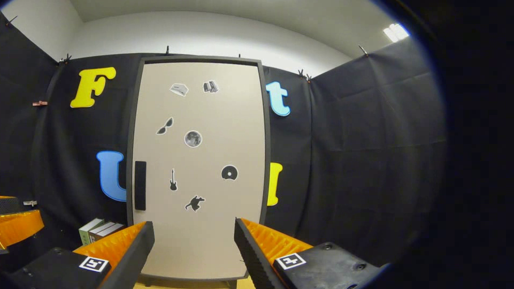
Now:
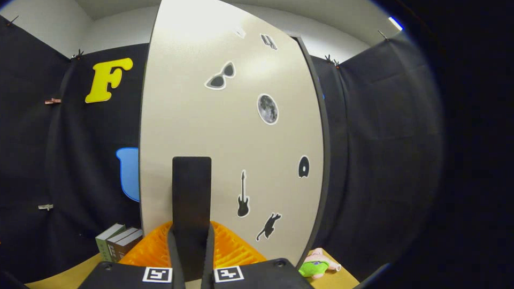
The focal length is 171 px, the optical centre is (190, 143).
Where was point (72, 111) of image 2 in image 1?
[57, 113]
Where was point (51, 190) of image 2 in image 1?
[35, 187]
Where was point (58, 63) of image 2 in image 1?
[46, 66]
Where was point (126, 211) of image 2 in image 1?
[104, 208]
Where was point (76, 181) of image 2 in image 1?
[60, 177]
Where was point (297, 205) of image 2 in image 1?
[224, 196]
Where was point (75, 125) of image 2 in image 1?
[61, 127]
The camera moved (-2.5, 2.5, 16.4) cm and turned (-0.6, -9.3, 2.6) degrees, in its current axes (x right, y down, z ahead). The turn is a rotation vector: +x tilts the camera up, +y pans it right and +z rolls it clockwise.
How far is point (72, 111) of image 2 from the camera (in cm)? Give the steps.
In image 1: (57, 113)
Lens distortion: too large to triangulate
Estimated depth ≈ 79.4 cm
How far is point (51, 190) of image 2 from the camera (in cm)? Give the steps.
In image 1: (35, 187)
Lens distortion: too large to triangulate
Estimated depth ≈ 68.9 cm
